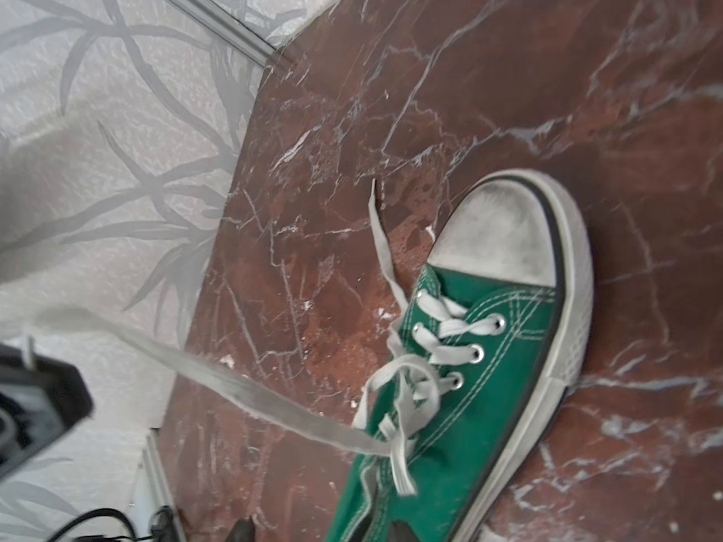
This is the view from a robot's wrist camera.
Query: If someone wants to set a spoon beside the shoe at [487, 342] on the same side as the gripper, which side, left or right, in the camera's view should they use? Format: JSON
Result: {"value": "left"}
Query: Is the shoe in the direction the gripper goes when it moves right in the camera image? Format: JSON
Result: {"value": "yes"}
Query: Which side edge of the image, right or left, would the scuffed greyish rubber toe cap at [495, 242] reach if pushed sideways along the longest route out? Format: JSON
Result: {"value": "left"}
